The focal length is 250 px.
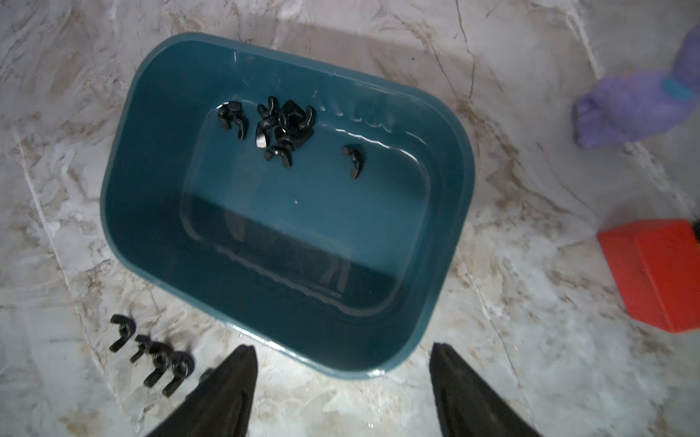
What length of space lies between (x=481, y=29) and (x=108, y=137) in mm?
372

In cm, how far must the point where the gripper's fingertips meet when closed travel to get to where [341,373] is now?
5.5

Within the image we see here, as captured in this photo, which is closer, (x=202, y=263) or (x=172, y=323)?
(x=202, y=263)

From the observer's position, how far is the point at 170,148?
0.209 m

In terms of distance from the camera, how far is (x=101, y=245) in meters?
0.261

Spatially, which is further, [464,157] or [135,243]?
[135,243]

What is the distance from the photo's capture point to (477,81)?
0.191 m

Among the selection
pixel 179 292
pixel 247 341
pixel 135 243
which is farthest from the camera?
pixel 247 341

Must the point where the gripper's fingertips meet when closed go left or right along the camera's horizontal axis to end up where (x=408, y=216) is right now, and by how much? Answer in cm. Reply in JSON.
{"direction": "right", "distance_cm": 5.0}

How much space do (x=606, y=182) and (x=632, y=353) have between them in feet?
0.360

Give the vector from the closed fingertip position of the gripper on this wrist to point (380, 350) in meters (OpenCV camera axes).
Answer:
(0.021, 0.026, 0.055)

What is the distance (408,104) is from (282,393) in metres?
0.239

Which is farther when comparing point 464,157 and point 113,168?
point 113,168

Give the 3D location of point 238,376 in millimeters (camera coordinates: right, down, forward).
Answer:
(-35, 49, 81)

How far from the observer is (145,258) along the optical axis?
181 mm

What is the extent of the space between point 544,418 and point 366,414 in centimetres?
13.0

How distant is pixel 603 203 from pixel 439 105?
14.4 cm

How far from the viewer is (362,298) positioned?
7.90 inches

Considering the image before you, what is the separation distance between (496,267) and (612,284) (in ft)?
0.241

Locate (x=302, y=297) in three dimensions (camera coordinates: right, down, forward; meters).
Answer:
(-0.036, 0.063, 0.205)

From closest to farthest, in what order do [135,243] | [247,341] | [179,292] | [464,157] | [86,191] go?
[464,157], [179,292], [135,243], [247,341], [86,191]

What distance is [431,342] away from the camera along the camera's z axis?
19.2 centimetres

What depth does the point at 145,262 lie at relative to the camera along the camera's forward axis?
0.179 metres

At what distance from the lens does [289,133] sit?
0.205 meters

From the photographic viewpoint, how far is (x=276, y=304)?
18.6 cm

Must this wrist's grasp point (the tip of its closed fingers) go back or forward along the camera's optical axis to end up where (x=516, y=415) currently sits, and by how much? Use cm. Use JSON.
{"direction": "back", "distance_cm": 3.3}

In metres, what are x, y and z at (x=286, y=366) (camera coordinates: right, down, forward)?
(-0.051, 0.123, 0.216)
